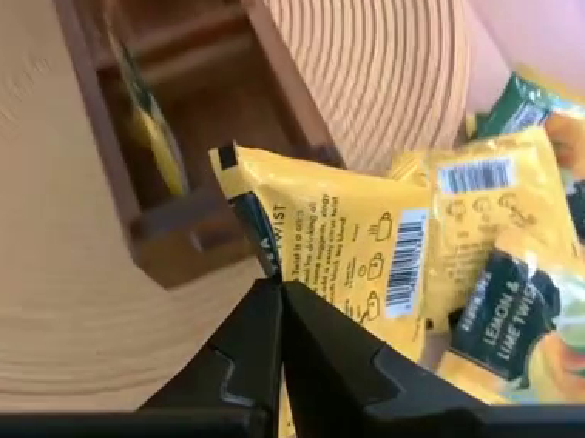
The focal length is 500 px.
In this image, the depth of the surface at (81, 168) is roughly 226 millimeters.
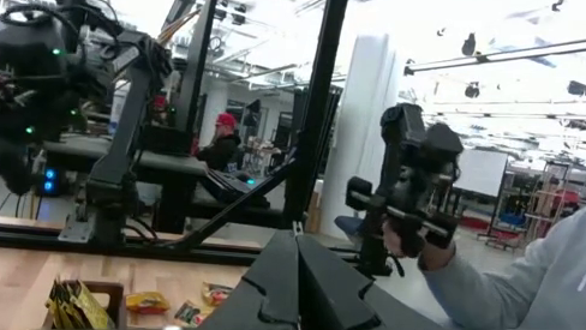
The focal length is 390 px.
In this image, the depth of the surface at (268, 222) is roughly 912 millimeters.
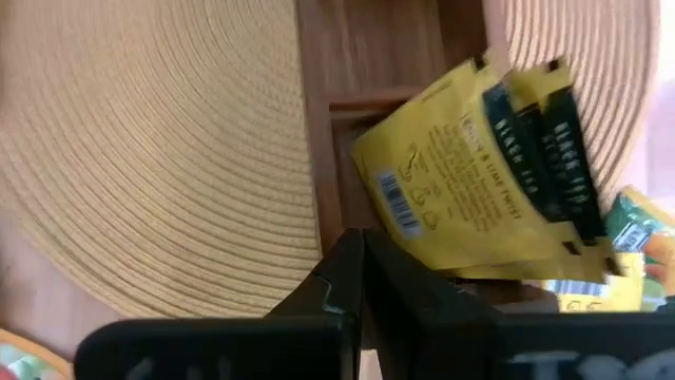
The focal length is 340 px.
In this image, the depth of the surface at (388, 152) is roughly 130 millimeters.
